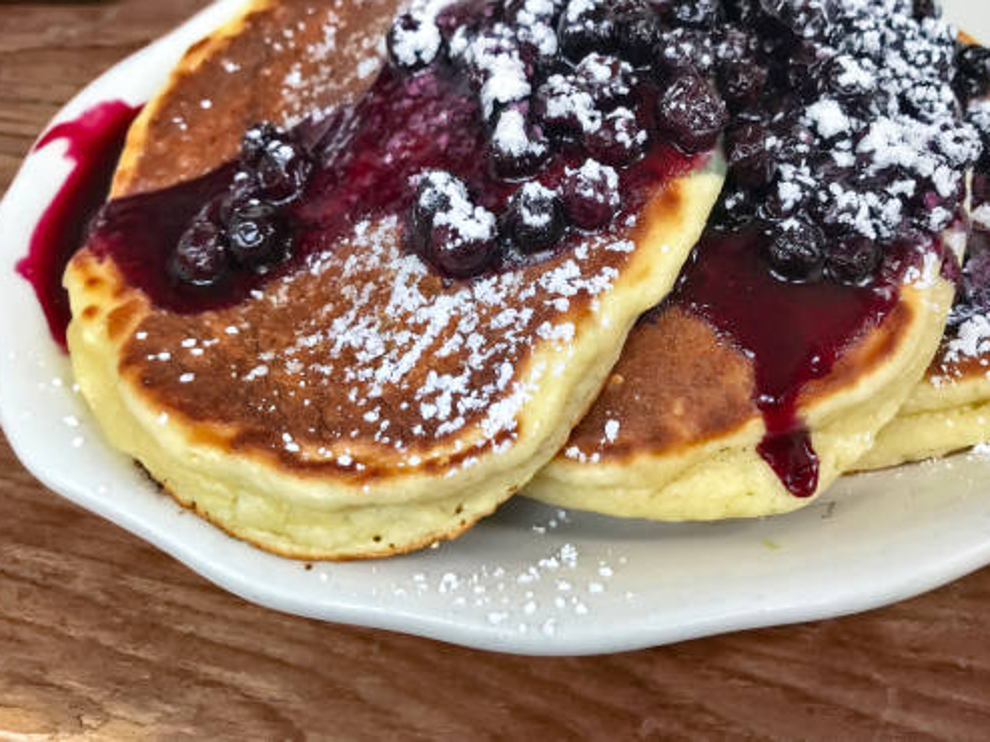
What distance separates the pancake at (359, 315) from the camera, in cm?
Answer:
38.4 centimeters.
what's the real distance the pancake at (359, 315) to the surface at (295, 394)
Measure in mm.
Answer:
23 millimeters.
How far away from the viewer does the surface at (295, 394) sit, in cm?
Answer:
37.4 centimeters.
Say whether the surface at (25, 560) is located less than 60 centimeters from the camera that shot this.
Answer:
Yes.
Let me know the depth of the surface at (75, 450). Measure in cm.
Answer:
38.9 centimeters.
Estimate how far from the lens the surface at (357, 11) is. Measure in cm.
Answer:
46.0 centimeters.
